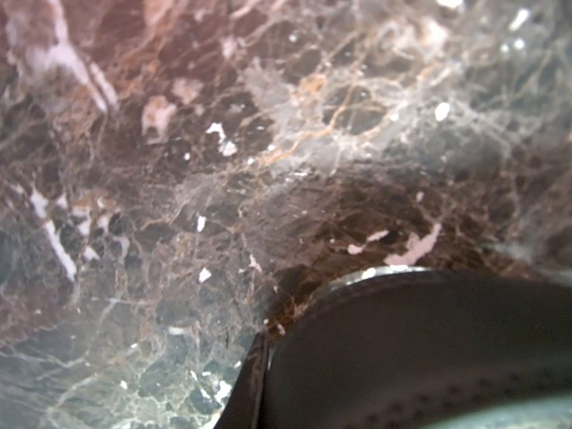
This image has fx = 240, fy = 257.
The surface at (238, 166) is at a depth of 82 mm.
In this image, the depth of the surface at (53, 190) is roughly 94 mm.
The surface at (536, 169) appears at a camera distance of 69 mm.
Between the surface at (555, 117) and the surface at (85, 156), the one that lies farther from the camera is the surface at (85, 156).
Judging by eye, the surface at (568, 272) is 74 mm from the camera.
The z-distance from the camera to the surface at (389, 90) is 70 mm.
